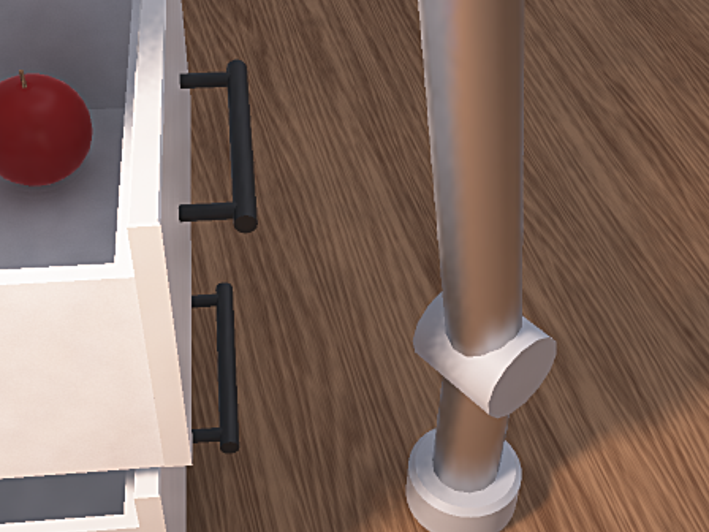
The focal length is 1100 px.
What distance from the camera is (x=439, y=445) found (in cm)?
65.4

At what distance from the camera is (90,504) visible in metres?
0.670

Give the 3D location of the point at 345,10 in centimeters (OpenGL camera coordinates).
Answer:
(-0.9, 26.0, -112.2)

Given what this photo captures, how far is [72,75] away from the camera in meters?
0.661

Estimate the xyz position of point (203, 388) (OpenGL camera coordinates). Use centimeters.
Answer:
(-10.4, -8.5, -76.2)

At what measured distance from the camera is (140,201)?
0.400 meters

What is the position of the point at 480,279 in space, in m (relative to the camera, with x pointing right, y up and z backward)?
(0.060, -0.006, -0.525)

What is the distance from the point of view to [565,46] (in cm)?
108.4

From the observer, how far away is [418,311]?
82.1 cm

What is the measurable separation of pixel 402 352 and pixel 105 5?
0.319 metres

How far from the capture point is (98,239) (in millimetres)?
596

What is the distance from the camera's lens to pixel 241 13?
3.650 ft

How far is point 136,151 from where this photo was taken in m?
0.421

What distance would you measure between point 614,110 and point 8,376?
70.7cm
